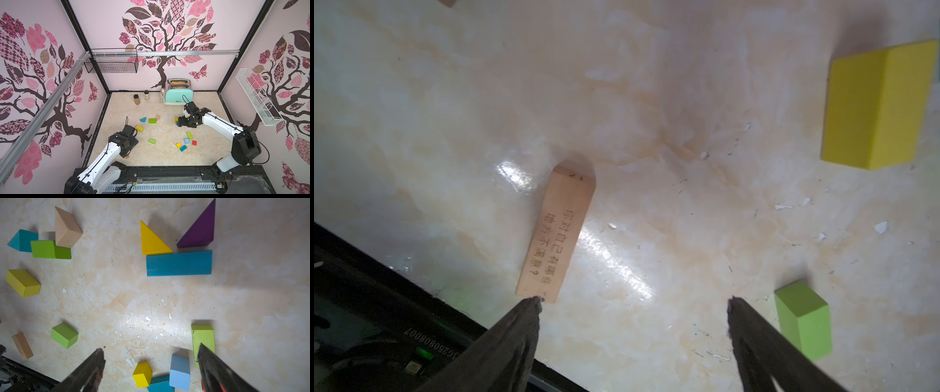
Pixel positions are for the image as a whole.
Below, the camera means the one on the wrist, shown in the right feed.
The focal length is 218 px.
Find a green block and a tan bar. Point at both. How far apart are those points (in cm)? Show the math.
Green block: pixel (805, 322), depth ~ 15.4 cm
Tan bar: pixel (558, 234), depth ~ 12.3 cm
Difference across the image ~ 17.7 cm
Depth difference = 15.4 - 12.3 = 3.1 cm
Total distance = sqrt(difference across the image**2 + depth difference**2) = sqrt(17.7**2 + 3.1**2) = 18.0 cm
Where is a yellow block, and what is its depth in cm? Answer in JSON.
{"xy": [876, 108], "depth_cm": 11.3}
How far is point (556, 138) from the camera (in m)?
0.12
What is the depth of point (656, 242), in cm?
14.9
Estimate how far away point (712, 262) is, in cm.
15.9
